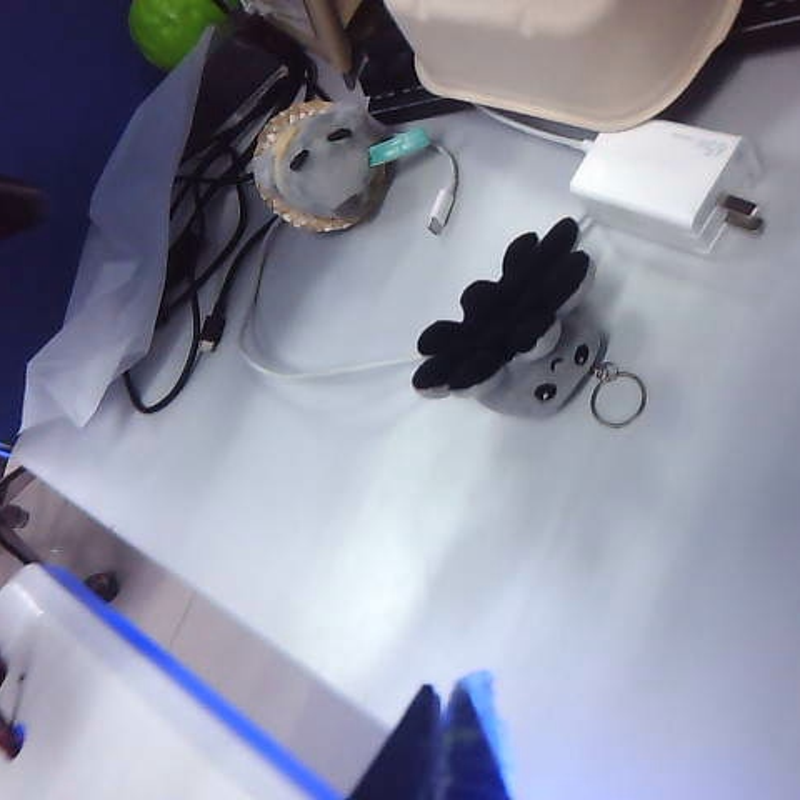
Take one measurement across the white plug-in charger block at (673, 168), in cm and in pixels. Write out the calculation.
Physical size ≈ 5.0 cm
Opposite edges: (658, 244), (683, 125)
Size in pixels = √((683 − 658)² + (244 − 125)²) = 122 px
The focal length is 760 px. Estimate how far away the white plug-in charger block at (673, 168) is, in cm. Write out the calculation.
Depth = focal length × physical size ÷ size in pixels = 760 × 5.0 ÷ 122 = 31.1 cm
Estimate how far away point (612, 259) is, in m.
0.353
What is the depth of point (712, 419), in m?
0.301
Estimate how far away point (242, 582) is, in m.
0.404
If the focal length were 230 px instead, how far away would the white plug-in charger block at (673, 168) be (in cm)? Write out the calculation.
Depth = focal length × physical size ÷ size in pixels = 230 × 5.0 ÷ 122 = 9.4 cm
